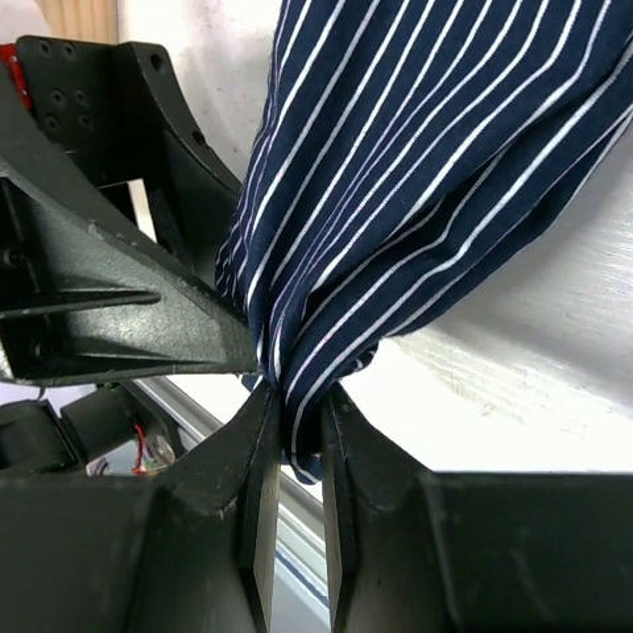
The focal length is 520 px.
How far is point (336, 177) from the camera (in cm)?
11.8
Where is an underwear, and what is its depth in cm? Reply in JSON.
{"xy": [451, 132], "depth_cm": 10.5}
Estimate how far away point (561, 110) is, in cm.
9.7
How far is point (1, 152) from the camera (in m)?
0.13
